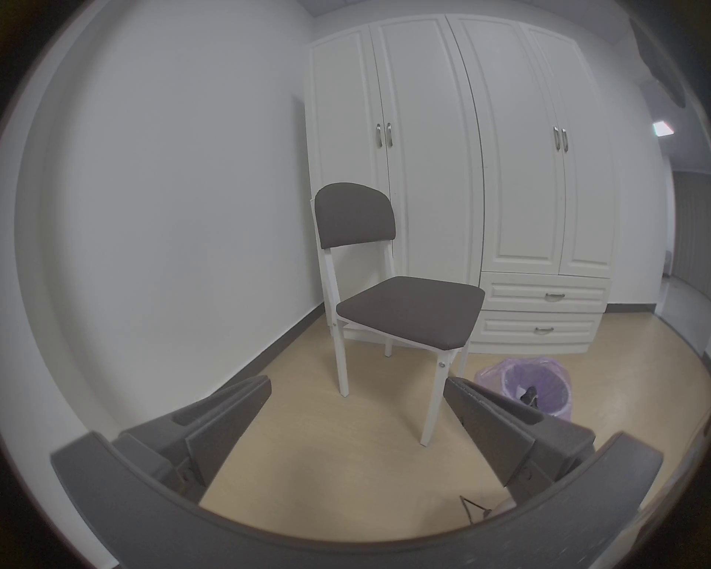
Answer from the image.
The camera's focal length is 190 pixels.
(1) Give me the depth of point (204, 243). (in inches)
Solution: 24.2
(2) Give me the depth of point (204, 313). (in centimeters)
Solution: 62.5
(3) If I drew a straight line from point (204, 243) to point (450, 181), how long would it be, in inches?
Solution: 39.8
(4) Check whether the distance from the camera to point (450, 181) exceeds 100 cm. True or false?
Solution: False.
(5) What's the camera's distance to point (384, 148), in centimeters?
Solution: 72.1
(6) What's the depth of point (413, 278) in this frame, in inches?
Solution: 29.5
